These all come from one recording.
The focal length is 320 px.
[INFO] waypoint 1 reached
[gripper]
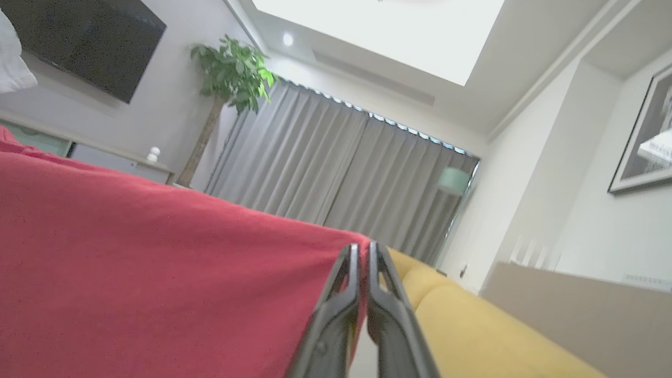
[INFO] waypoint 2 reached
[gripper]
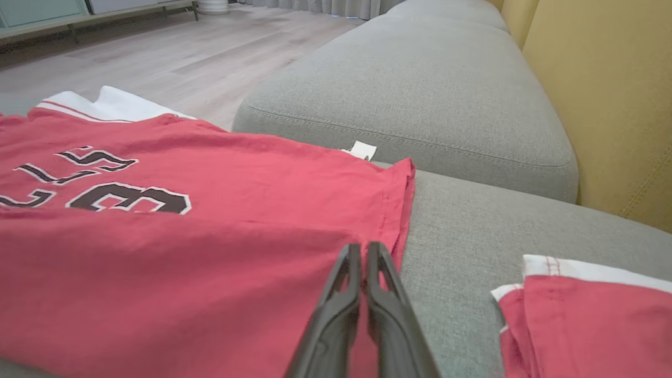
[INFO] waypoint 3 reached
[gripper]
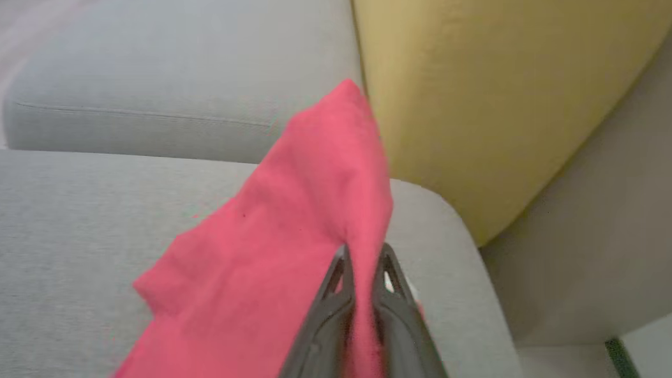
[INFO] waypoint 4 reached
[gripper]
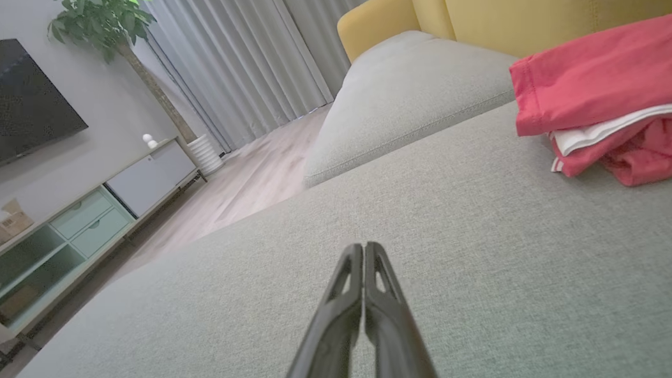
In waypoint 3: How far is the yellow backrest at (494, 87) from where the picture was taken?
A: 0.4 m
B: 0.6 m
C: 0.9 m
A: 0.4 m

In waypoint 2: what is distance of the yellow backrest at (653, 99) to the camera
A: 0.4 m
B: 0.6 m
A: 0.4 m

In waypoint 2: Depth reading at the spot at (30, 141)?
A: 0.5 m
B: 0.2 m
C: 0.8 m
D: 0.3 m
D: 0.3 m

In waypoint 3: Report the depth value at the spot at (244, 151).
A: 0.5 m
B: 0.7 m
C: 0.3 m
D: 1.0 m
A: 0.5 m

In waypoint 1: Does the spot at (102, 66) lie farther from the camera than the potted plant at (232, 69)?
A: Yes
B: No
B: No

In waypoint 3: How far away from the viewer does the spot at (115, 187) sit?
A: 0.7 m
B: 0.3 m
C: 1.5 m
B: 0.3 m

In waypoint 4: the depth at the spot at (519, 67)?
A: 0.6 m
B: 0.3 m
B: 0.3 m

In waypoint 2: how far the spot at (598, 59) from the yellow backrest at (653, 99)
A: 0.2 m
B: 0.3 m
A: 0.2 m

